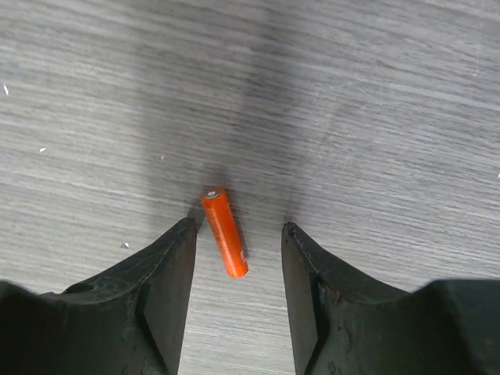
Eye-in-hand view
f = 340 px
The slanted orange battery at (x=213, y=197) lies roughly 2.0 centimetres from the fingertips.
